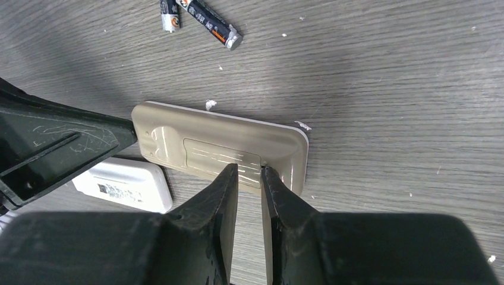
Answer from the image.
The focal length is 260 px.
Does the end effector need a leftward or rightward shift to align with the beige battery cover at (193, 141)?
left
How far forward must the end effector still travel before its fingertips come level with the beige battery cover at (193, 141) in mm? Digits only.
26
